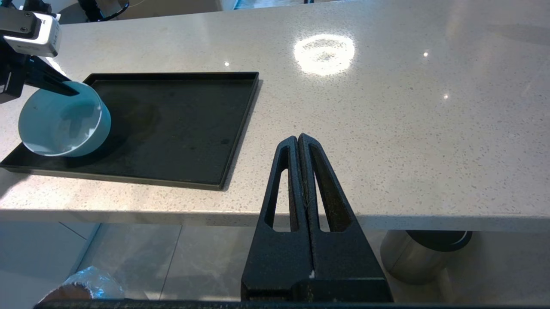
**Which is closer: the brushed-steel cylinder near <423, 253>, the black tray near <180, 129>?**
the black tray

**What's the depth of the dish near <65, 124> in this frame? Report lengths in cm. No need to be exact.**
about 44 centimeters

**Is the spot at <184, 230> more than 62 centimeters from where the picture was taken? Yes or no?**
yes

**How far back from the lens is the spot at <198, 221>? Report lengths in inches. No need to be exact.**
about 14 inches

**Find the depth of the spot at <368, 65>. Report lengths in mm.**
about 495 millimeters

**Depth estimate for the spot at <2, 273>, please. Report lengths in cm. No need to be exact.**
about 83 centimeters

